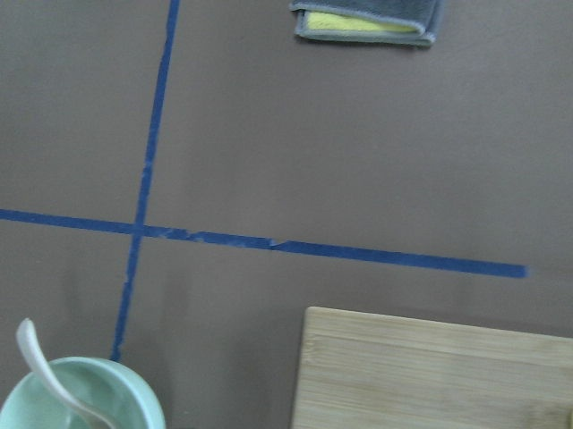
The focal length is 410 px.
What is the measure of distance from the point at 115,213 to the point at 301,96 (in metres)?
0.201

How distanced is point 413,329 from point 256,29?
293 mm

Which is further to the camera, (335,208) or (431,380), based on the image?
(335,208)

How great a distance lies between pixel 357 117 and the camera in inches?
13.87

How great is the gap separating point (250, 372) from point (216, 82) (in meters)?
0.258

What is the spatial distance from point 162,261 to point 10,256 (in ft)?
0.529

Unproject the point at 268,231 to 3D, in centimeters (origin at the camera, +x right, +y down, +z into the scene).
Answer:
(-1.7, 1.6, 35.4)

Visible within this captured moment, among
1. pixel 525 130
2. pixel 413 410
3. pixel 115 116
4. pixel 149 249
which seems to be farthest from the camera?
pixel 115 116

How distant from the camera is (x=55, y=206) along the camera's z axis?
1.306ft

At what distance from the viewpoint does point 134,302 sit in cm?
36.9

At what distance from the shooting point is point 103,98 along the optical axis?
0.404m

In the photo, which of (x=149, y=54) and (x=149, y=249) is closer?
(x=149, y=249)

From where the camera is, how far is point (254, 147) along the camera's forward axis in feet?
1.203

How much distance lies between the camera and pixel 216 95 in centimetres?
38.1

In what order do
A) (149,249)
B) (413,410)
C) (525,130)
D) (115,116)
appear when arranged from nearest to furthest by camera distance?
(413,410) → (525,130) → (149,249) → (115,116)

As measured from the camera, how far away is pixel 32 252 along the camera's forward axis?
396 mm

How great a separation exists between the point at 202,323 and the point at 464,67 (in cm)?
30.7

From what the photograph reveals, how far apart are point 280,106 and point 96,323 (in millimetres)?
256

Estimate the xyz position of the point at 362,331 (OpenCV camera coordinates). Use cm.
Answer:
(5.6, 8.9, 31.2)

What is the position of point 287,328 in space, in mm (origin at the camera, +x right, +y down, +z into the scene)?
(0, 95, 339)

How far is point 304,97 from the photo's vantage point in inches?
14.34

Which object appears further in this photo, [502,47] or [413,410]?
[502,47]

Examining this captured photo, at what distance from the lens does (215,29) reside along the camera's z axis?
15.39 inches
